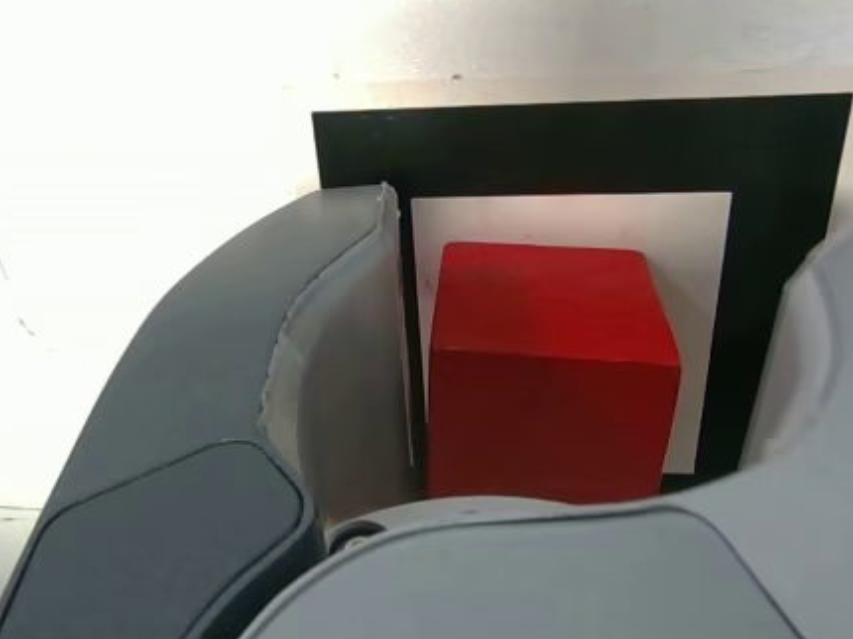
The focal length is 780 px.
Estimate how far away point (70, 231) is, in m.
0.17
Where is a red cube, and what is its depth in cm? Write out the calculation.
Location: (554, 372)
Edge pixels: (432, 369), (679, 379)
Size in pixels = sqrt((679 - 432)^2 + (379 - 369)^2) = 247 px
Real size: about 3.9 cm
Depth = focal length * real size / size in pixels = 780 * 3.9 / 247 = 12.3 cm
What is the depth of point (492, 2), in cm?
13.6
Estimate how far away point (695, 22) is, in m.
0.13
